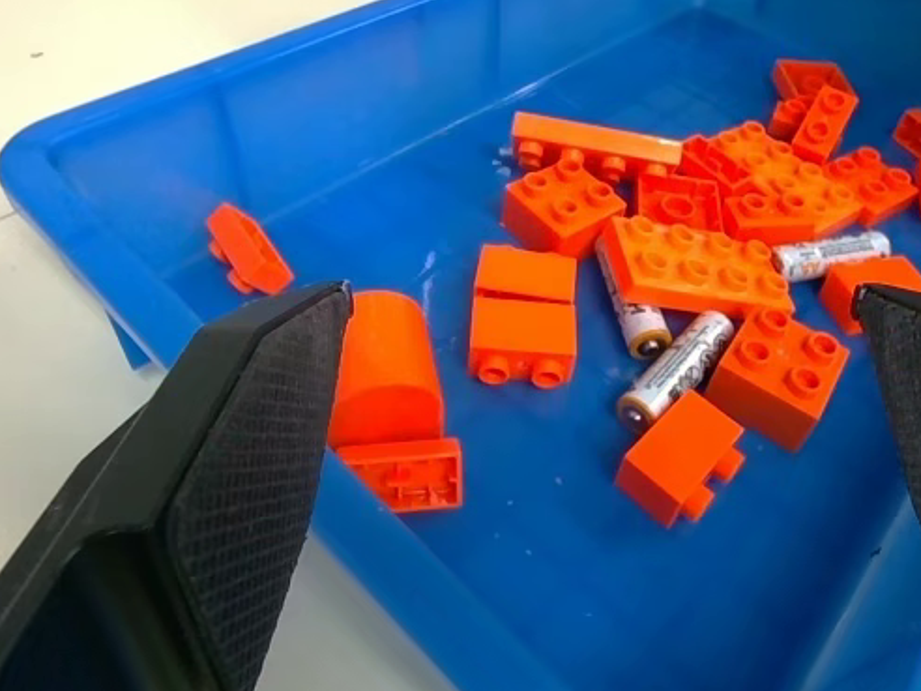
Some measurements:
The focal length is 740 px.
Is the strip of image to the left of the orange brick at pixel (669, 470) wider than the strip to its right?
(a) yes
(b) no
(a) yes
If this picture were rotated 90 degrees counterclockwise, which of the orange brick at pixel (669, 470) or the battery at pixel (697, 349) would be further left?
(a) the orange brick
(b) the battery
(b) the battery
